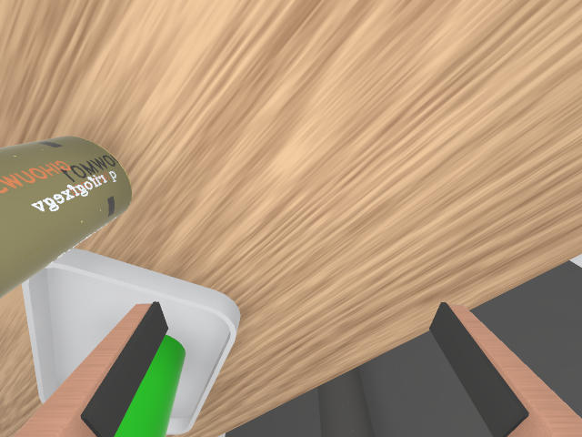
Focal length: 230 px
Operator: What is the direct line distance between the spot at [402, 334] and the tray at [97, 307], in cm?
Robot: ~26.9 cm
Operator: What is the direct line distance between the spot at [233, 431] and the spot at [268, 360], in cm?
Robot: ~58.9 cm
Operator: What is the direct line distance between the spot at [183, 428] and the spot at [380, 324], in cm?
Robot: ~26.7 cm
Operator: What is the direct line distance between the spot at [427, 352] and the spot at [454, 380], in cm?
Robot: ~5.3 cm
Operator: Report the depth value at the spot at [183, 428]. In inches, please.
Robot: ~10.9 in
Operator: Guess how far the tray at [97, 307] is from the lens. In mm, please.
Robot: ~199 mm
